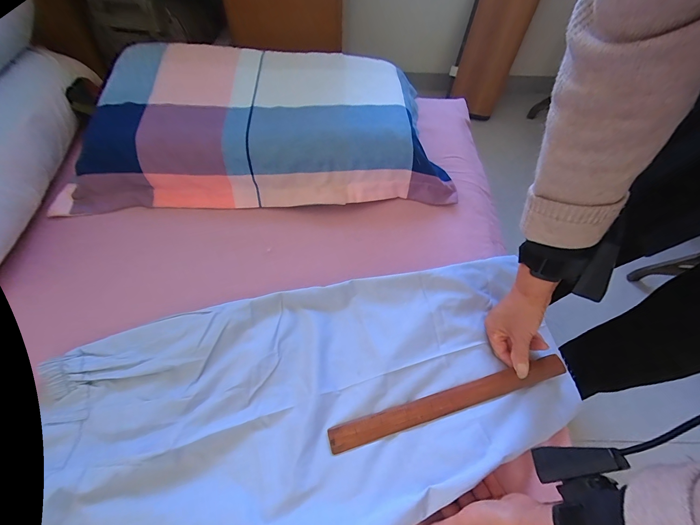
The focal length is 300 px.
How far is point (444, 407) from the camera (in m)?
0.383
